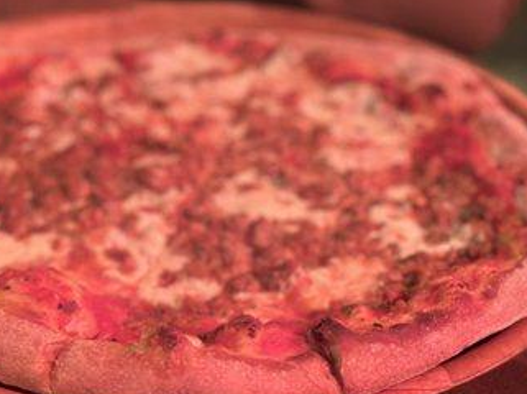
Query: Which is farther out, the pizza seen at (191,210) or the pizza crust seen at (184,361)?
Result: The more distant is the pizza.
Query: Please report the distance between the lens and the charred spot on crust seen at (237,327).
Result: That's 537 mm.
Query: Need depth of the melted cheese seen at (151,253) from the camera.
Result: 597 mm or so.
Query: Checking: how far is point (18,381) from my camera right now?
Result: Around 516 mm.
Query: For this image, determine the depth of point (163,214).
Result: About 620 mm.
